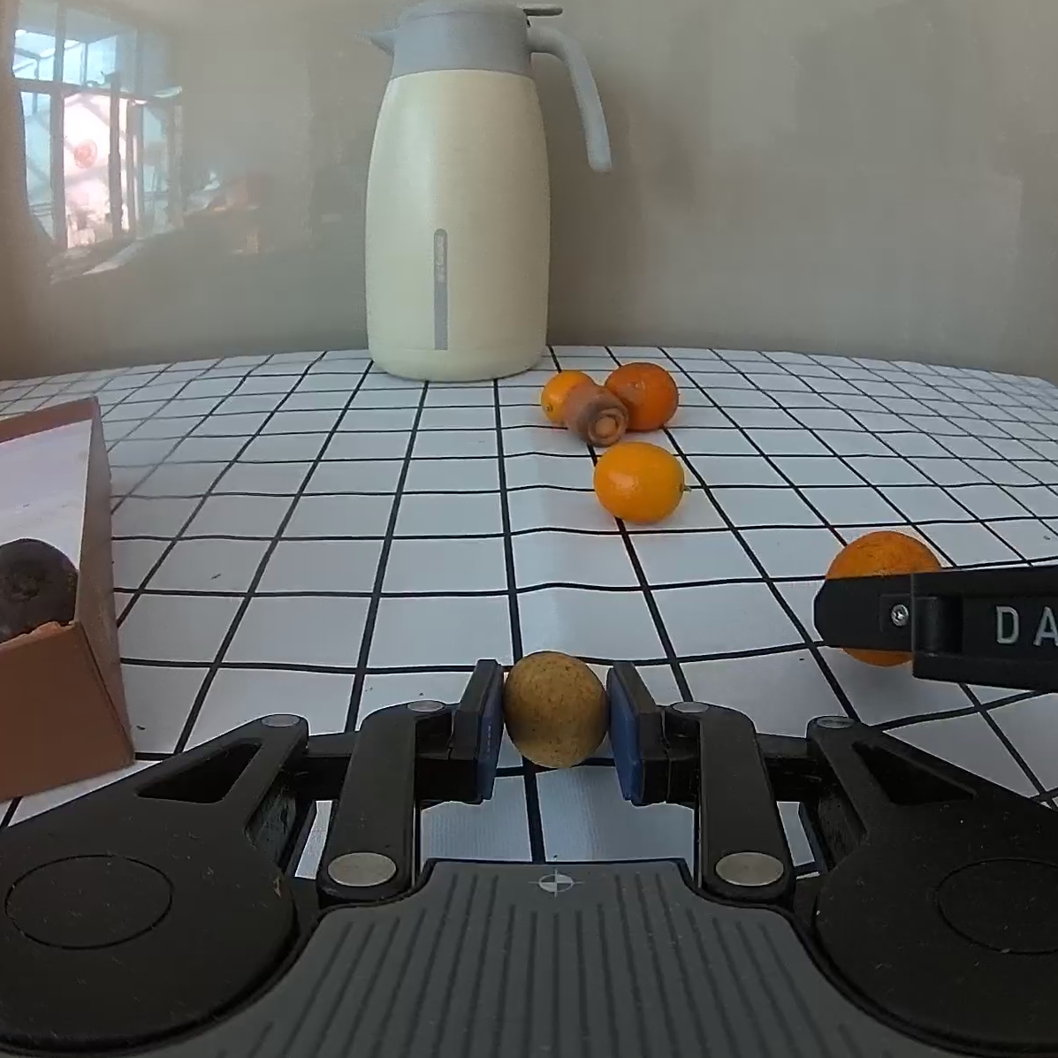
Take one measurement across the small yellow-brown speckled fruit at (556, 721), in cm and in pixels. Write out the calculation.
True size ≈ 2.6 cm
Edge pixels: (553, 652), (559, 768)
Size in pixels = sqrt((559 - 553)^2 + (768 - 652)^2) = 116 px
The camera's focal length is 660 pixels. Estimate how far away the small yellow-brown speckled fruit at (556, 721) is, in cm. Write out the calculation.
Depth = focal length * true size / size in pixels = 660 * 2.6 / 116 = 14.8 cm
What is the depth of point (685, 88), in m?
0.48
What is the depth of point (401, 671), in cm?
19.0
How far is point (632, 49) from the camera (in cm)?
46.1
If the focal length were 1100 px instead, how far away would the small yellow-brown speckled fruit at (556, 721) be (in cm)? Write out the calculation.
Depth = focal length * true size / size in pixels = 1100 * 2.6 / 116 = 24.7 cm
